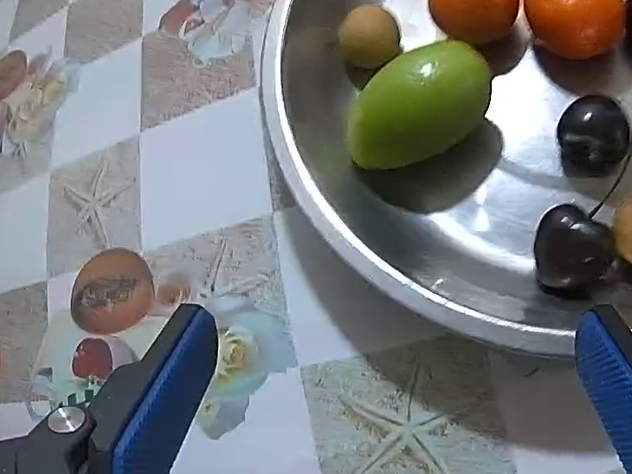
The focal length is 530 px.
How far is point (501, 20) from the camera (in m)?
0.19
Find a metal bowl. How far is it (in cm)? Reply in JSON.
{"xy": [440, 237], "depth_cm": 18.5}
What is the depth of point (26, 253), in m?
0.23
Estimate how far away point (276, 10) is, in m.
0.20
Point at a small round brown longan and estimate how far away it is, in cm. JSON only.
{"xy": [368, 36], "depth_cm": 20.3}
